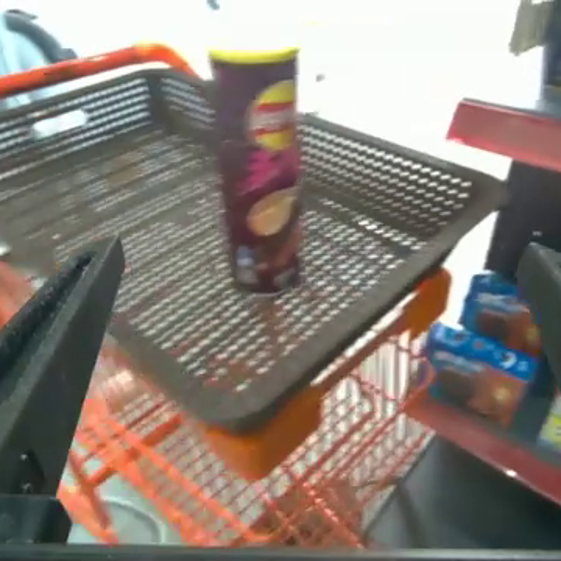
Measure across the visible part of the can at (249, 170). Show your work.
Actual size ~ 5.7 cm
Endpoints: (221, 171), (299, 170)
Size in pixels = sqrt((299 - 221)**2 + (171 - 170)**2) = 78 px
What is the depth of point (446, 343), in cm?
65.9
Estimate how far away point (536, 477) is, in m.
0.644
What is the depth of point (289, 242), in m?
0.416
